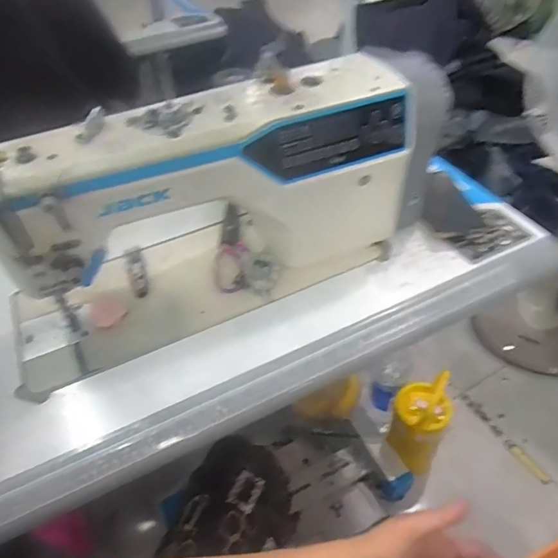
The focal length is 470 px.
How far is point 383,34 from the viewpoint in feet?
4.24

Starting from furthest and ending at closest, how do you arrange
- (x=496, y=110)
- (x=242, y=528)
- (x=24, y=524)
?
(x=496, y=110) > (x=242, y=528) > (x=24, y=524)

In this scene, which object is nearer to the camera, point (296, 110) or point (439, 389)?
point (296, 110)

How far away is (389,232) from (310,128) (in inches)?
8.42

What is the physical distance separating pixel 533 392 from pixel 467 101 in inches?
30.96

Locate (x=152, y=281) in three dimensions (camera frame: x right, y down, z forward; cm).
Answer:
(-16.5, 0.4, 60.9)

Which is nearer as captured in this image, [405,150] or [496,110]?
[405,150]

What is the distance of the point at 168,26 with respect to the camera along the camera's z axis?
1.44 metres

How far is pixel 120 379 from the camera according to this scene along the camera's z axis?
1.668 ft

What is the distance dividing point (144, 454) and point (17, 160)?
0.995 feet

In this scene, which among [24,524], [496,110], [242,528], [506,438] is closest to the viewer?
[24,524]

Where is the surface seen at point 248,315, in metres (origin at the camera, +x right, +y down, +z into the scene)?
(-0.037, 0.045, 0.565)

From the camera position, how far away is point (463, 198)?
656 mm

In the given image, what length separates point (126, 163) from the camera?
0.42 metres

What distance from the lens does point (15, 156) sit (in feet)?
1.39

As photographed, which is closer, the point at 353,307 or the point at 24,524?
the point at 24,524

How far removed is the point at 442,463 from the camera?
115.1 cm

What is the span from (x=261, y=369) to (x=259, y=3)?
8.463 feet

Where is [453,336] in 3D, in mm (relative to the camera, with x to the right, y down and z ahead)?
(510, 168, 1368)

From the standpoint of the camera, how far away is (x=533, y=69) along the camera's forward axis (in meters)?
0.98

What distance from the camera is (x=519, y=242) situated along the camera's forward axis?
62.5 cm

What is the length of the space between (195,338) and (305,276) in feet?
0.52

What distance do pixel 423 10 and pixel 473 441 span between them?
110.8 centimetres
